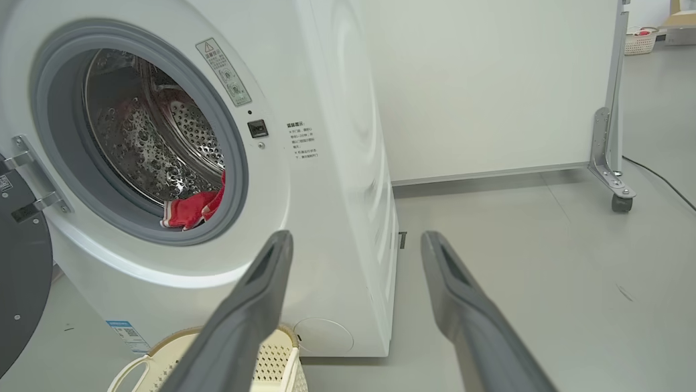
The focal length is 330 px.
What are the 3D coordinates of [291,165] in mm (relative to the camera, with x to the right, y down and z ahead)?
(-72, -38, 420)

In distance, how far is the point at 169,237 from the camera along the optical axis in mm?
535

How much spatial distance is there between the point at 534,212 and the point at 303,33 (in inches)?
30.54

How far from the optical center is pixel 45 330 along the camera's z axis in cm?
89.8

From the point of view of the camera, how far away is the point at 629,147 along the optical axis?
3.504 feet

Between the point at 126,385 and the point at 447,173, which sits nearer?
the point at 126,385

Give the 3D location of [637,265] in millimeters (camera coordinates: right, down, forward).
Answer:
(570, 134, 623)

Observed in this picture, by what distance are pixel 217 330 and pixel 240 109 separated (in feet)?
1.27

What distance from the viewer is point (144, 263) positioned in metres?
0.56

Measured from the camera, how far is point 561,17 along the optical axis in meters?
0.82

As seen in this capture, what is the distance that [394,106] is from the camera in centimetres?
95.0

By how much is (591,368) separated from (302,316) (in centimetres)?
45.9

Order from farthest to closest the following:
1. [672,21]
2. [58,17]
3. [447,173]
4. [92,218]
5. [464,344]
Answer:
[672,21]
[447,173]
[92,218]
[58,17]
[464,344]

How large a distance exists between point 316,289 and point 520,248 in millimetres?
519

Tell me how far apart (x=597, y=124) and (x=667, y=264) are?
43.4 centimetres

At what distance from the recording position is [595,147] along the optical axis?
0.91 meters

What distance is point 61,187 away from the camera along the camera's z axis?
520 millimetres

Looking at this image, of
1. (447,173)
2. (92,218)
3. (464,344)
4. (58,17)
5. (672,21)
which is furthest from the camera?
(672,21)

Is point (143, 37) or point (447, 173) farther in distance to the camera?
point (447, 173)

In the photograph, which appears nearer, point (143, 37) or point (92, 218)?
point (143, 37)

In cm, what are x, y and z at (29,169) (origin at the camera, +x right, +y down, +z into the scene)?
(-49.1, -4.2, 49.2)

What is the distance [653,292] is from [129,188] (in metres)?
0.96

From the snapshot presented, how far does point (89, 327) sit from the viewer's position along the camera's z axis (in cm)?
87.0
